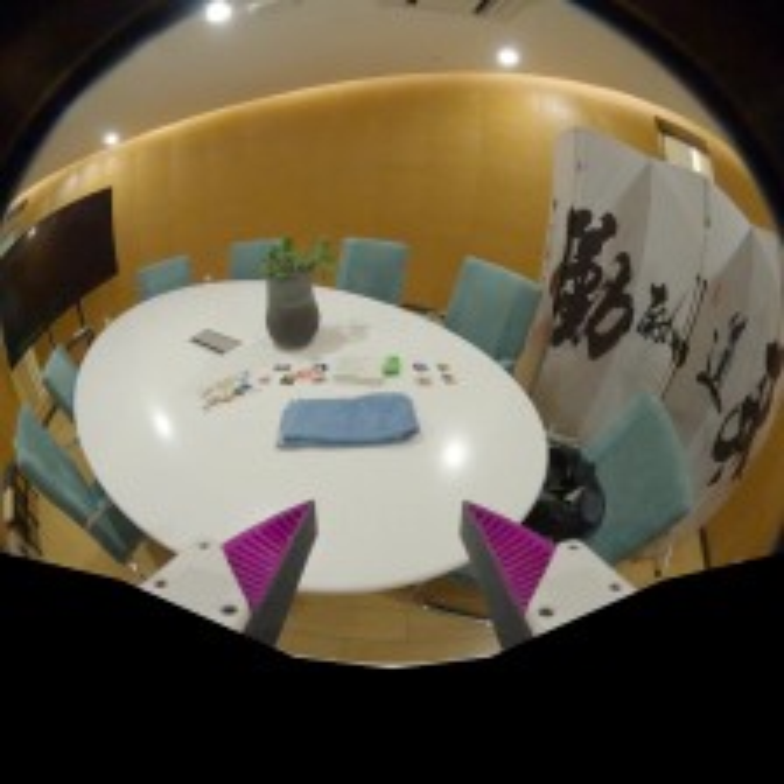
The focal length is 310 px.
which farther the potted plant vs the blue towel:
the potted plant
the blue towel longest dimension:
35.4cm
